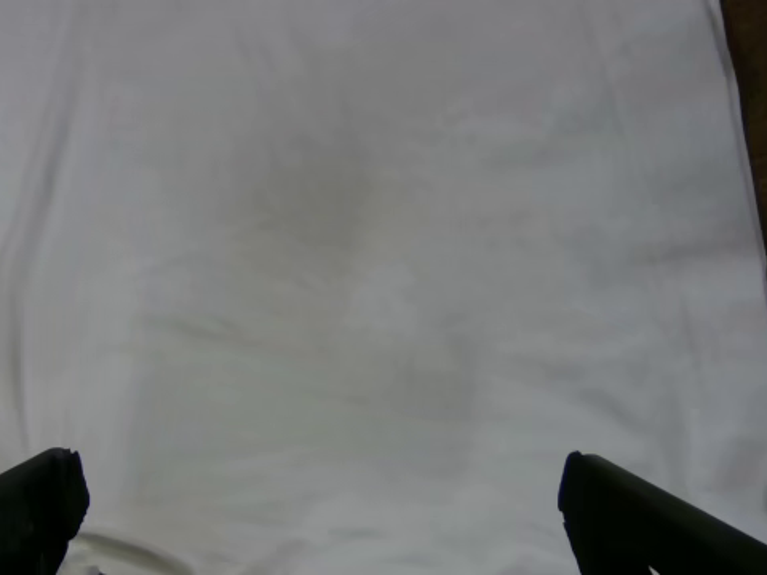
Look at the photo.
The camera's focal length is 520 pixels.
How far back from the lens is the white cloth at pixel (307,253)? (Unit: m) Number only. 0.223
In which direction and by how much should the end effector translate sideways to align with the white cloth at pixel (307,253)? (Unit: m) 0.007 to the left
